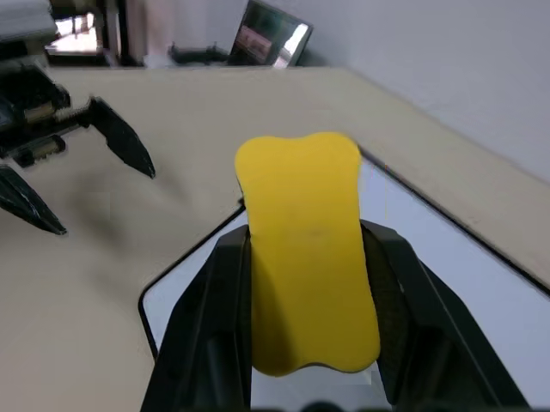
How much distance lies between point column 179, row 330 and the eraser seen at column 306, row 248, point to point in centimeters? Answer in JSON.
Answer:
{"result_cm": 4}
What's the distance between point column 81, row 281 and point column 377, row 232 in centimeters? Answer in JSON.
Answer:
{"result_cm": 25}
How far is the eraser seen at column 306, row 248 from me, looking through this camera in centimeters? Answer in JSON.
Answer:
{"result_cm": 9}
